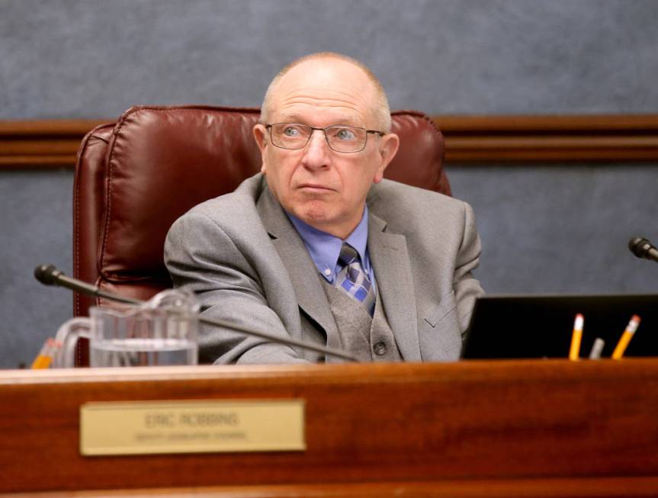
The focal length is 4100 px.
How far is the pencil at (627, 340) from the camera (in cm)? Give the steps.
Opposite edges: (638, 315), (614, 359)
Physical size across the view ~ 5.7 cm
Size in the image = sqrt((638 - 614)**2 + (359 - 315)**2) = 50 px
Depth = focal length * physical size / size in the image = 4100 * 5.7 / 50 = 467.4 cm
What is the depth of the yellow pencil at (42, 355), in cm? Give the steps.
Opposite edges: (52, 338), (33, 369)
Physical size across the view ~ 4.1 cm
Size in the image = sqrt((52 - 33)**2 + (369 - 338)**2) = 36 px
Depth = focal length * physical size / size in the image = 4100 * 4.1 / 36 = 466.9 cm
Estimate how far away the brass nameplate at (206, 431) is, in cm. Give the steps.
Opposite edges: (79, 429), (305, 425)
Physical size across the view ~ 23.3 cm
Size in the image = sqrt((305 - 79)**2 + (429 - 425)**2) = 226 px
Depth = focal length * physical size / size in the image = 4100 * 23.3 / 226 = 422.7 cm
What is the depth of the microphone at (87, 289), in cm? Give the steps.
Opposite edges: (34, 274), (139, 300)
Physical size across the view ~ 12.4 cm
Size in the image = sqrt((139 - 34)**2 + (300 - 274)**2) = 108 px
Depth = focal length * physical size / size in the image = 4100 * 12.4 / 108 = 470.7 cm
